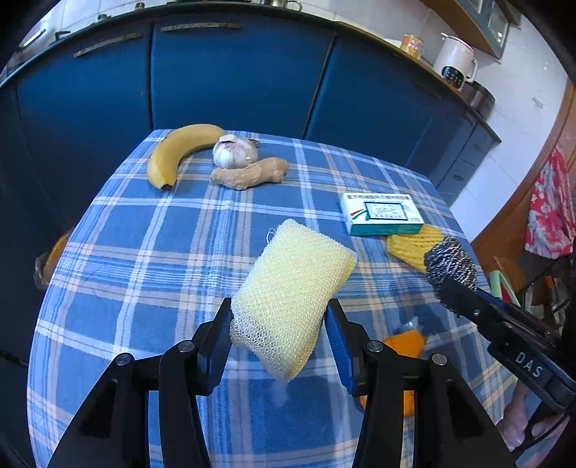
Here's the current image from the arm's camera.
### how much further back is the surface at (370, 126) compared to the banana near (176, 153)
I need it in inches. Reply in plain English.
I'd say 13.0 inches.

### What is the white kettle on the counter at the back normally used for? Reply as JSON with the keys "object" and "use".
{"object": "kettle", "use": "boiling water"}

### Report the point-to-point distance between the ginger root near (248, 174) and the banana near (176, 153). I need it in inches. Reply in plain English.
About 3.8 inches.

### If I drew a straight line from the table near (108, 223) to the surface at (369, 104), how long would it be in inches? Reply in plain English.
Looks like 25.2 inches.

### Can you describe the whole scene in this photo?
A table with a blue and white checked cloth stands in a kitchen with dark blue cabinets, and food and other small items are laid out on it. A black gripper reaches in from the bottom, with a pale yellow mesh object between its fingers. A camera lens and part of a hand are visible at the right.

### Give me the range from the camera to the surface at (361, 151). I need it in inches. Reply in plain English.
I'd estimate 24.8 inches.

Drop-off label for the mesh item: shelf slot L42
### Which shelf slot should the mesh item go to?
The mesh item should go to shelf slot L42.

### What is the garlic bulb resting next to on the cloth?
The garlic bulb is next to the ginger root, with the banana on its other side.

